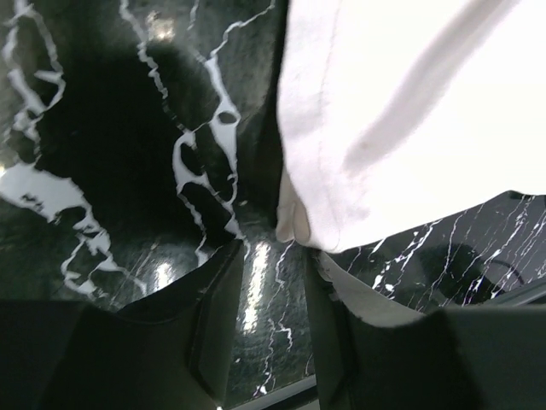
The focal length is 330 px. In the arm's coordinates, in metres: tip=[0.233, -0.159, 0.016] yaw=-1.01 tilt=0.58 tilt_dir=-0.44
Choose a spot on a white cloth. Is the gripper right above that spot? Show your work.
White cloth: at (412, 108)
Where the gripper would land: (260, 239)
Gap right in the picture ~ 0.068 m
Gap up in the picture ~ 0.056 m
Picture right, in the arm's axes = (cos(yaw), sin(yaw)) = (cos(-1.01), sin(-1.01)) = (0.532, -0.847)
Picture up, in the arm's axes = (-sin(yaw), cos(yaw)) = (0.847, 0.532)
Move = gap right * picture right + gap up * picture up = 0.068 * (0.532, -0.847) + 0.056 * (0.847, 0.532) = (0.084, -0.028) m
Goal = tip + move = (0.233, -0.159) + (0.084, -0.028) = (0.317, -0.187) m
Distance to move = sqrt(0.084**2 + (-0.028)**2) = 0.089 m
Lined up (within 0.02 m)? 0.089 >= 0.02, so no
